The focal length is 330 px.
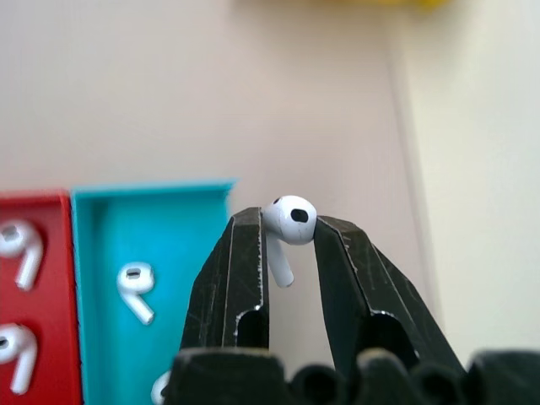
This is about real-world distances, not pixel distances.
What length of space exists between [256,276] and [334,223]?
33 mm

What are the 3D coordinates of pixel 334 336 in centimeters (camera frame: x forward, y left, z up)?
(7.6, -1.6, -3.1)

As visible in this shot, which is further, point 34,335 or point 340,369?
point 34,335

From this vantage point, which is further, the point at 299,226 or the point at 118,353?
the point at 118,353

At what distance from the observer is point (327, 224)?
8.9 centimetres

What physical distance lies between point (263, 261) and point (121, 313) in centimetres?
12.1

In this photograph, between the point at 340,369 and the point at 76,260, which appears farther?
the point at 76,260

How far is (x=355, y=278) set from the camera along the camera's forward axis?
6.8cm

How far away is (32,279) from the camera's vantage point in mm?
148

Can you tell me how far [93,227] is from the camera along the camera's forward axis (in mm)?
156

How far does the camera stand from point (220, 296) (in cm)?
6.2

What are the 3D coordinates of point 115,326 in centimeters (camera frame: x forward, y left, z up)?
(15.7, 7.2, -6.0)

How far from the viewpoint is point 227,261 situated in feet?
0.226

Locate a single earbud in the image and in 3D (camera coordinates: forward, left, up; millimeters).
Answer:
(291, 221), at (96, -8, -6)

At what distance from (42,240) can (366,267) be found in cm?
14.9

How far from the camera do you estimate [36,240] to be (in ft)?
0.485

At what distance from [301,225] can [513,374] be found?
0.058 meters

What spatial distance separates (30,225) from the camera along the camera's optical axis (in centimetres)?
14.8
